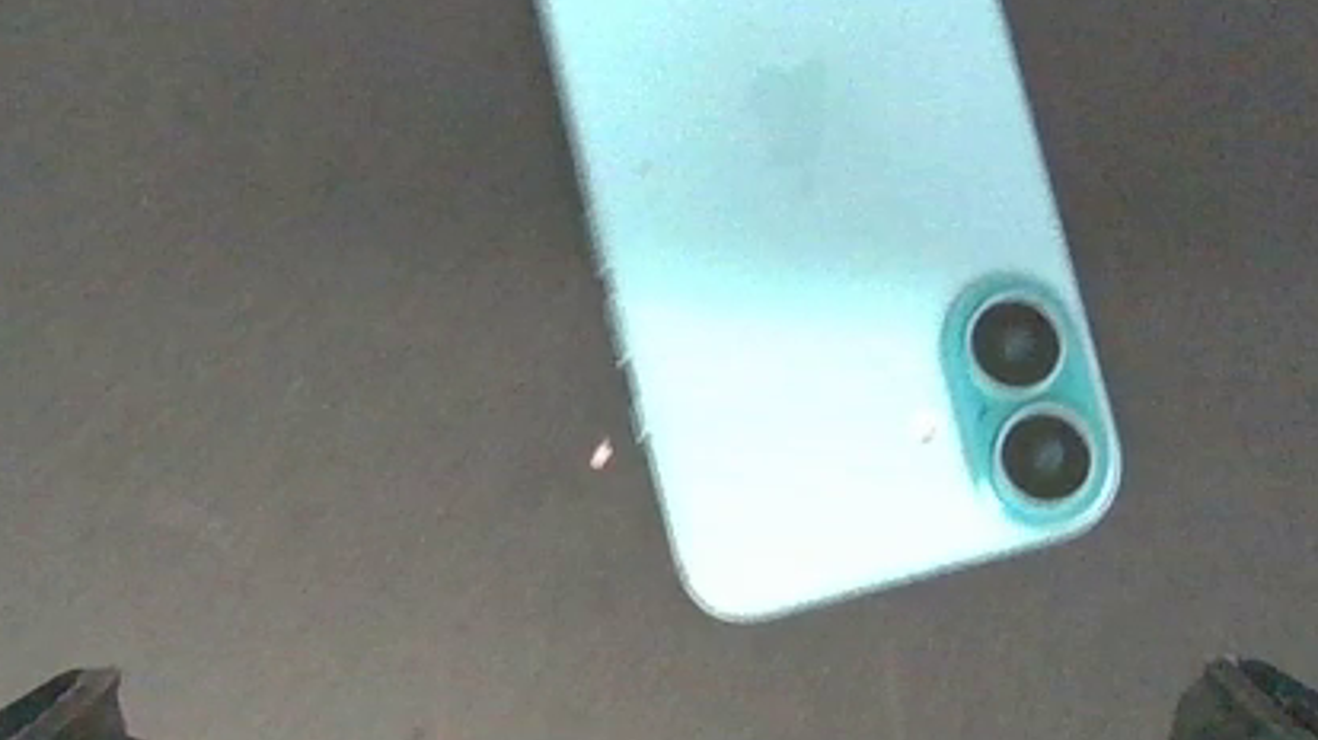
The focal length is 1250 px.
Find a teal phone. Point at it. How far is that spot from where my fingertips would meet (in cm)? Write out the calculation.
Where the fingertips would meet: pixel (664, 731), depth ~ 9.6 cm
Teal phone: pixel (844, 295), depth ~ 19.8 cm
Ahead = object depth - fingertip depth = 19.8 - 9.6 = 10.2 cm
Right of the fingertips ~ 3.1 cm
Down from the fingertips ~ -3.4 cm
Straight-line distance = sqrt(ahead**2 + right**2 + down**2) = sqrt(10.2**2 + 3.1**2 + (-3.4)**2) = 11.2 cm
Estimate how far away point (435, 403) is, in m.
0.199
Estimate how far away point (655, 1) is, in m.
0.200
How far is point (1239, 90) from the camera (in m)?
0.209
